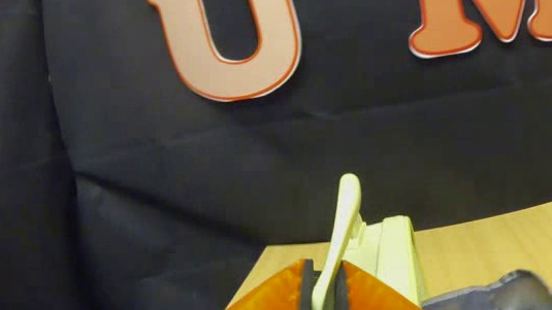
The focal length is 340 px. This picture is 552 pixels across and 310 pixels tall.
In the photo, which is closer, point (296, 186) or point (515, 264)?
point (515, 264)

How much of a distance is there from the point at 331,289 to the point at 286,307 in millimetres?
27

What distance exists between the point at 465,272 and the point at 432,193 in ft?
0.311

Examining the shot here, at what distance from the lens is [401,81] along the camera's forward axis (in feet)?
0.826

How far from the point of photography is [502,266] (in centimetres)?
22.8

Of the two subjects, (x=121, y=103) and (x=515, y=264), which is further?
(x=121, y=103)

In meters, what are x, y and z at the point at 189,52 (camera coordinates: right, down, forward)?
(-0.085, -0.108, 0.292)

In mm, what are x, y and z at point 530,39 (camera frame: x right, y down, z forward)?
(211, -106, 199)

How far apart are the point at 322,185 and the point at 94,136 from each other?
28.6 centimetres

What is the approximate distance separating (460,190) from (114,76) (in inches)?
15.31

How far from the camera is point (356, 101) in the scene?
0.888 feet

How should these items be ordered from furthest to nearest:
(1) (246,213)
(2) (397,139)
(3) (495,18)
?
(1) (246,213)
(2) (397,139)
(3) (495,18)

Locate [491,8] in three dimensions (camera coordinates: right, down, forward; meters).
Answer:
(0.171, -0.131, 0.198)

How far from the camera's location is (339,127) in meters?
0.286

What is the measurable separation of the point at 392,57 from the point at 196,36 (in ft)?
0.585

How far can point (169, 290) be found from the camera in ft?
1.236

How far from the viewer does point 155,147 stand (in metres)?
0.351

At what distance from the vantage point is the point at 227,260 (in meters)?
0.395

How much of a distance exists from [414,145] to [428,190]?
5.6cm

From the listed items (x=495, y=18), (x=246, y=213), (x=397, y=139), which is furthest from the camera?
(x=246, y=213)

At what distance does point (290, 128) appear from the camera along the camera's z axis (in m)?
0.299

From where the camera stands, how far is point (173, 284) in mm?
387

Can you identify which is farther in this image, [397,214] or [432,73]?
[397,214]
